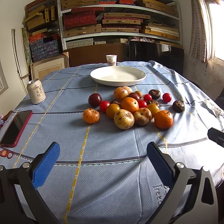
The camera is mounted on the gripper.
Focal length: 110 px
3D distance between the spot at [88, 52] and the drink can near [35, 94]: 1.244 metres
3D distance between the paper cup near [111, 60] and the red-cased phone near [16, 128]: 0.634 metres
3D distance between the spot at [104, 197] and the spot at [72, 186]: 0.052 metres
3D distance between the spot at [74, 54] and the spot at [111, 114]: 1.417 metres
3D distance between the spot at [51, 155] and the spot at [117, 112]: 0.165 metres
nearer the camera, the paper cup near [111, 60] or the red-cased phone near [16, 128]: The red-cased phone
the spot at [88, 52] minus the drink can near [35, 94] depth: 0.980 metres
